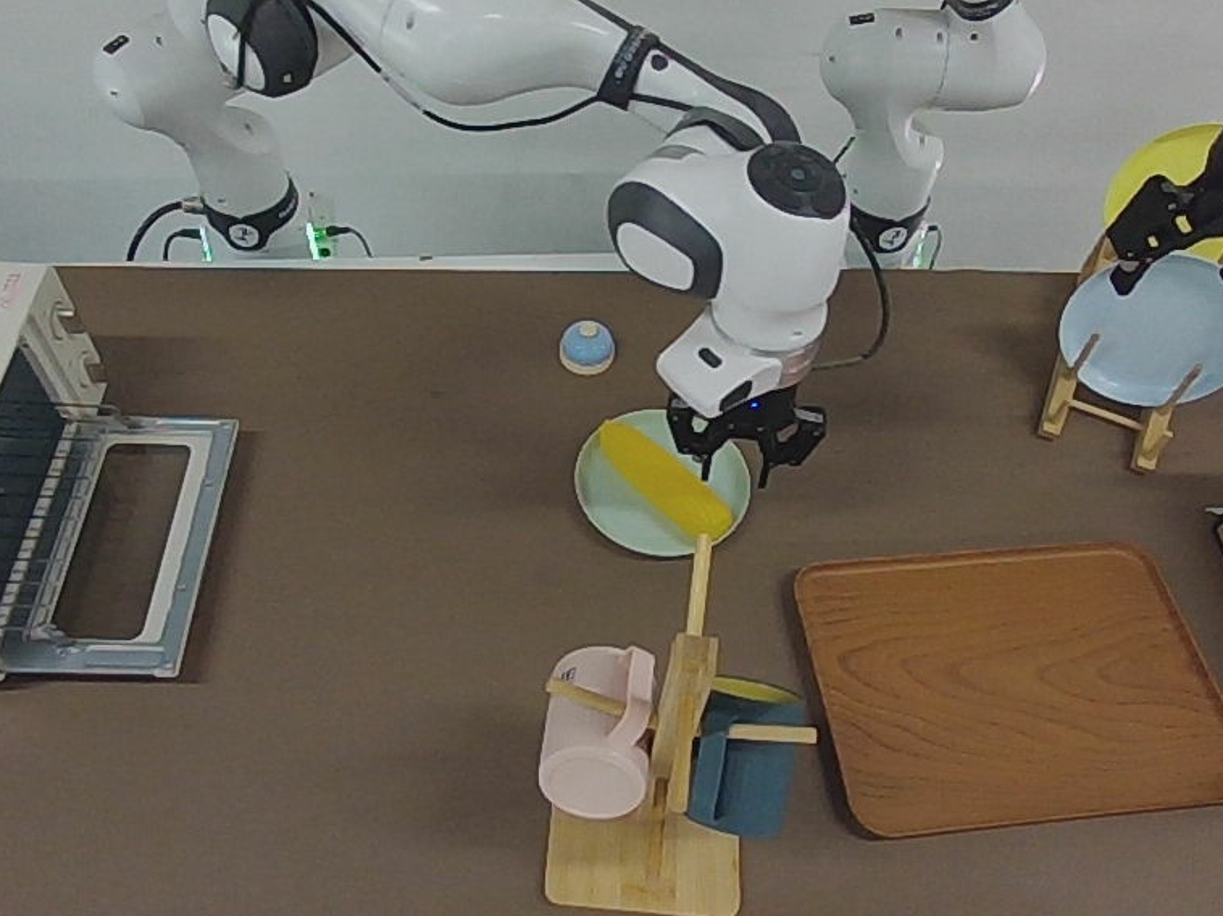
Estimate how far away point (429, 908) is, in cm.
81.2
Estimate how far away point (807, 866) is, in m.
0.838
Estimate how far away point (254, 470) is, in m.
1.059
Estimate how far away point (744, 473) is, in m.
1.063
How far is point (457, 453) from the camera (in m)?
1.076
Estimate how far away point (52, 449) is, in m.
1.027
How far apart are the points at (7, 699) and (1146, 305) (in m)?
1.196
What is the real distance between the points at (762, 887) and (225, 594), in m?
0.566
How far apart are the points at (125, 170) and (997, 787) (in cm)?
174.6
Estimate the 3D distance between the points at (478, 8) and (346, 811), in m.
0.662
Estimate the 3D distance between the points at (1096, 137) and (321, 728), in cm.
176.4
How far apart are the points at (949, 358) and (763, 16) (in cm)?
78.6
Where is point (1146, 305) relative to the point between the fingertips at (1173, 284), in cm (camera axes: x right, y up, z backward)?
13.7, 2.6, -27.0
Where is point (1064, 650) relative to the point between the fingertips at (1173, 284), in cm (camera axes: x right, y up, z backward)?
-0.1, -32.0, -16.8
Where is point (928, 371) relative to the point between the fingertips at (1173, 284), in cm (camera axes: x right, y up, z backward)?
-5.5, -3.4, -37.3
